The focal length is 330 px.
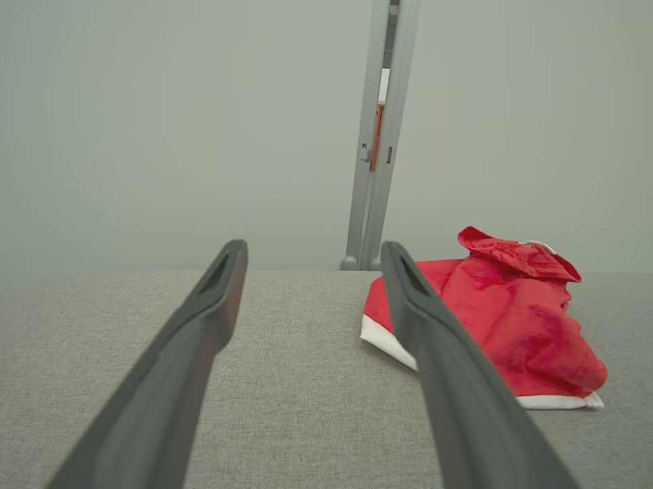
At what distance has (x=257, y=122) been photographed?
64.1cm

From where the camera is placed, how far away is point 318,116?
65.4 centimetres

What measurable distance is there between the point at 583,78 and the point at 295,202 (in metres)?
0.648

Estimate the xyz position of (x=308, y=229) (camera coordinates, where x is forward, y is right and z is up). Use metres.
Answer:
(0.753, -0.041, 0.034)

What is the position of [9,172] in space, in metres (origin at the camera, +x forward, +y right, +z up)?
(0.608, -0.645, 0.147)

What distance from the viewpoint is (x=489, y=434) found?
5.8 cm

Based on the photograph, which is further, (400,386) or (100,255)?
(100,255)

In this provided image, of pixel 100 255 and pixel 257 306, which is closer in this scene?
pixel 257 306

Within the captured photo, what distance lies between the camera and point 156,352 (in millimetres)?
65

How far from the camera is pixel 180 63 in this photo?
1.897ft

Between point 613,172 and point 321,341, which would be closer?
point 321,341

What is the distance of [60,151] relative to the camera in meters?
0.608

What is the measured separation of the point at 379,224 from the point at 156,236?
49.9cm

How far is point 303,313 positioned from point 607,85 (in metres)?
0.810

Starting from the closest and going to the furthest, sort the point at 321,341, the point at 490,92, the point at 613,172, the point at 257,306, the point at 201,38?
the point at 321,341 → the point at 257,306 → the point at 201,38 → the point at 490,92 → the point at 613,172

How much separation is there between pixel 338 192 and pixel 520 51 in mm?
446

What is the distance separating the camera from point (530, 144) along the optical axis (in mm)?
730

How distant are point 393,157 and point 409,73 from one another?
16.2 cm

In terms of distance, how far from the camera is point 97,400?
24.5 cm

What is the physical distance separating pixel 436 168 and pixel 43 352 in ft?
2.345

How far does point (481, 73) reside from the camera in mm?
654

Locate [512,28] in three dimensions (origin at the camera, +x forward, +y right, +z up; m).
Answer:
(0.629, 0.355, 0.413)

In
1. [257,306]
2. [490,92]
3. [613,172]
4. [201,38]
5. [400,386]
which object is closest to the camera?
[400,386]
